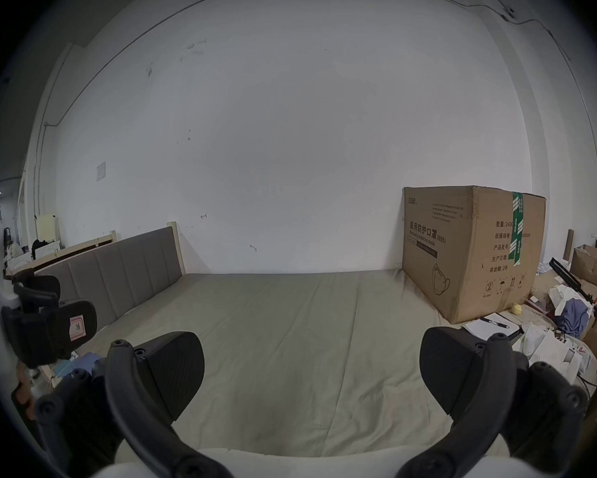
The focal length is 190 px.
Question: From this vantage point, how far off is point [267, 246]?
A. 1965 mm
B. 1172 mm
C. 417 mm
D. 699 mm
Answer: B. 1172 mm

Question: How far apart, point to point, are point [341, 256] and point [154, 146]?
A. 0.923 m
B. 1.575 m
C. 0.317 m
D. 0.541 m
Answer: B. 1.575 m

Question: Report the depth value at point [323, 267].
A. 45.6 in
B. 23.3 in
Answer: A. 45.6 in

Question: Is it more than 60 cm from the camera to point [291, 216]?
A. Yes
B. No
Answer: A. Yes

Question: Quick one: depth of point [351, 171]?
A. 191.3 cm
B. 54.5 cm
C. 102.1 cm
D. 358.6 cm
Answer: C. 102.1 cm

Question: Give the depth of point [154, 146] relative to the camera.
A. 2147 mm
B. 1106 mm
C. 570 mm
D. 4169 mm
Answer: B. 1106 mm

